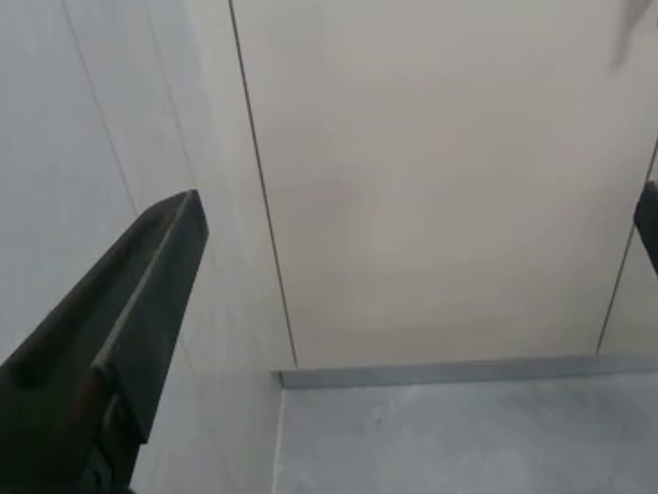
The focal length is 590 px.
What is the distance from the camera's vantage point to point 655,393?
0.809 m

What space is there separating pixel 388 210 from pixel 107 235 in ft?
1.119

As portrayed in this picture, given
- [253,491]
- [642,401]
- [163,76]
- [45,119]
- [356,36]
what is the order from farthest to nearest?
[642,401], [253,491], [356,36], [163,76], [45,119]

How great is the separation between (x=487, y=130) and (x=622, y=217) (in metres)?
0.197

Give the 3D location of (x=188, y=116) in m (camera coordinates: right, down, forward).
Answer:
(-0.108, -0.101, 0.463)

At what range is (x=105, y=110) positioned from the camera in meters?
0.326

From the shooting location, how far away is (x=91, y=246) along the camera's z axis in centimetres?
31.2

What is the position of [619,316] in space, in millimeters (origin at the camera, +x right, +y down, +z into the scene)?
(370, 89, 720)

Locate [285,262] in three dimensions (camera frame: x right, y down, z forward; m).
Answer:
(-0.047, 0.017, 0.661)

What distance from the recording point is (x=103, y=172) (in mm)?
326

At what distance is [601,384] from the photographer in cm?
83.0

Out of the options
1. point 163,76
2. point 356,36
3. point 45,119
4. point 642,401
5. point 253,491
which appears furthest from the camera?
point 642,401

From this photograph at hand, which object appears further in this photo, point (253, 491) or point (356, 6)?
point (253, 491)

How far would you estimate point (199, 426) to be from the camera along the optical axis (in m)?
0.476

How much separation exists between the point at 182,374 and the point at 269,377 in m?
0.323

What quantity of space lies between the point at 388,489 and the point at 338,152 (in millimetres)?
442

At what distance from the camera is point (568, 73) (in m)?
0.511

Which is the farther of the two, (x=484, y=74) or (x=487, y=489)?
(x=487, y=489)

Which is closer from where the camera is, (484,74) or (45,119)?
(45,119)

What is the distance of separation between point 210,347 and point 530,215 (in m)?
0.354

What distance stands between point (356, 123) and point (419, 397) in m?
0.454

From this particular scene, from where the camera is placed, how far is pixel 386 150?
56.9cm

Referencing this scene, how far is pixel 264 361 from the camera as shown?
2.358 ft
